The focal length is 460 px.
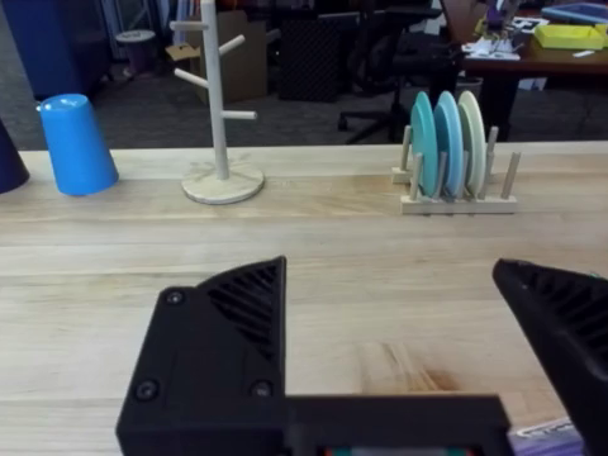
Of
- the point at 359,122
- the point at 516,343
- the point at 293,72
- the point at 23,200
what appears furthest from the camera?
the point at 293,72

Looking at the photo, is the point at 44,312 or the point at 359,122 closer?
the point at 44,312

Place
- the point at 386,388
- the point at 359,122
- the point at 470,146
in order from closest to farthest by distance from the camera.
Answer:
the point at 386,388 → the point at 470,146 → the point at 359,122

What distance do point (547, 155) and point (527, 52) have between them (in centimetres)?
91.6

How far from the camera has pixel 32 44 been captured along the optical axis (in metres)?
2.840

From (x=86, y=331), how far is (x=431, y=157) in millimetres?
362

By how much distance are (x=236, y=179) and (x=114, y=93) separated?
10.587 ft

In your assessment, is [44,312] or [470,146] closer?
[44,312]

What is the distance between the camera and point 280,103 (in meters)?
3.161

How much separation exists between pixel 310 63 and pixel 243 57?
17.55 inches

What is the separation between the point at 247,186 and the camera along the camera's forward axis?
21.87 inches

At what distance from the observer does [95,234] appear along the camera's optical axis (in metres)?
0.490

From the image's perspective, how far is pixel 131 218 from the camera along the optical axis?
1.689 feet

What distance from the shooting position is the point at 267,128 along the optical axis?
2.826 meters

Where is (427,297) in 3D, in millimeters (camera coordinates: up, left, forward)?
(-62, -110, 417)

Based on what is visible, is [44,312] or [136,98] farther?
[136,98]

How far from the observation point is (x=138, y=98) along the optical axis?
10.792ft

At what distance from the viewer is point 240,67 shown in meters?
3.073

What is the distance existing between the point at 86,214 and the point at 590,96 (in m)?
3.543

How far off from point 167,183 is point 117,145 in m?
2.321

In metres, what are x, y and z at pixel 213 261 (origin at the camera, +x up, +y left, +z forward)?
(-0.033, 0.090, 0.456)

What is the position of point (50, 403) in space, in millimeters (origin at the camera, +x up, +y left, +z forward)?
(-126, 183, 325)

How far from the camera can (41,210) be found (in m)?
0.526
